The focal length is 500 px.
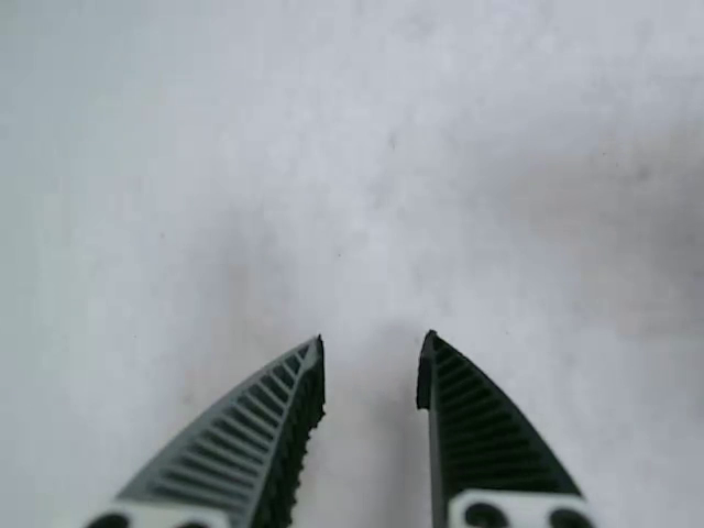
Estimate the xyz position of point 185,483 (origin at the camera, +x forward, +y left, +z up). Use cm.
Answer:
(8.3, 2.8, -3.6)

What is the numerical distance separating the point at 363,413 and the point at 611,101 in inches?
4.23

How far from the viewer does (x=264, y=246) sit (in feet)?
0.544

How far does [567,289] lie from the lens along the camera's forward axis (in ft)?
0.414

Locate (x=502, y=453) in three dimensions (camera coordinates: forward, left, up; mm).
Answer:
(86, -26, -33)

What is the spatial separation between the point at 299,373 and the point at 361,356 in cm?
3.8

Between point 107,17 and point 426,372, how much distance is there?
0.731 ft

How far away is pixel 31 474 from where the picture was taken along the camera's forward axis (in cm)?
18.3

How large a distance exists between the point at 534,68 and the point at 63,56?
0.215m

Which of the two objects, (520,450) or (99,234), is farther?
(99,234)

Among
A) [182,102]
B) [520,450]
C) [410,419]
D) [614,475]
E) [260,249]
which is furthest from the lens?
[182,102]

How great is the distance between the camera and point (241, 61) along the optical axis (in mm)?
190

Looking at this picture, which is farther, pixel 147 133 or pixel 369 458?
pixel 147 133

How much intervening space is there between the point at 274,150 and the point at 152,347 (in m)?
0.081

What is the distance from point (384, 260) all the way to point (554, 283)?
0.155 feet

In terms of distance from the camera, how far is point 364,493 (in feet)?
0.441

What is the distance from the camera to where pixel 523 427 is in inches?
3.57

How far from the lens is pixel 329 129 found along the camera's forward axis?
0.167 metres

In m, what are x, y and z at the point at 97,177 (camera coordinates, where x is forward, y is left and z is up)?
(0.207, 0.106, 0.036)

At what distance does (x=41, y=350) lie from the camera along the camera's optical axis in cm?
19.6

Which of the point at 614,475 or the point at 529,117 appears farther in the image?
the point at 529,117

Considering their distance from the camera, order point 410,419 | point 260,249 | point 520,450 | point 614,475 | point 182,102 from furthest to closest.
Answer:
point 182,102
point 260,249
point 410,419
point 614,475
point 520,450

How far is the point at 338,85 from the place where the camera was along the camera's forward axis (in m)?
0.169
